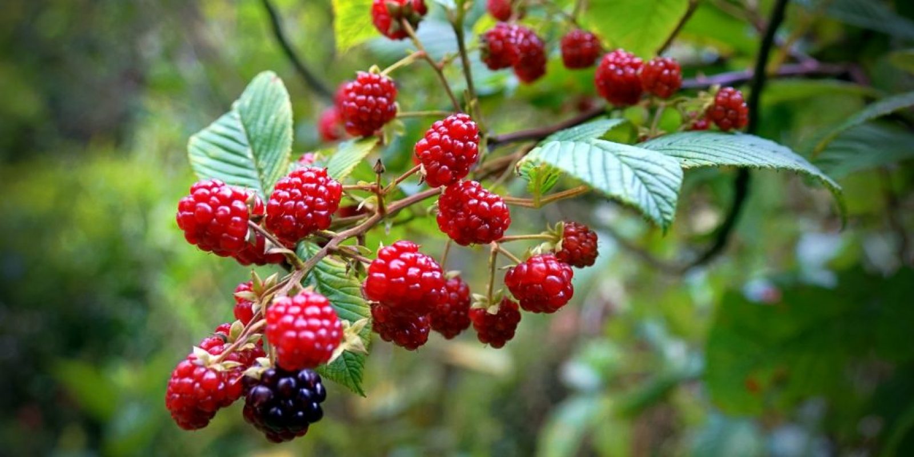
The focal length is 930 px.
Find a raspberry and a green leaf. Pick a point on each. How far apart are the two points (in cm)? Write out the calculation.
Raspberry: pixel (283, 402), depth ≈ 16.4 cm
Green leaf: pixel (619, 173), depth ≈ 16.3 cm
Offset across the image ≈ 7.2 cm
Depth offset = 16.4 - 16.3 = 0.1 cm
Distance = sqrt(offset across the image^2 + depth offset^2) = sqrt(7.2^2 + 0.1^2) = 7.2 cm
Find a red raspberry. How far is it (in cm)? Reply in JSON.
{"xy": [405, 280], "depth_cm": 17.0}
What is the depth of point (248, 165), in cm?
22.1
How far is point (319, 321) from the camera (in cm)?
15.6
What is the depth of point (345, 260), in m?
0.18
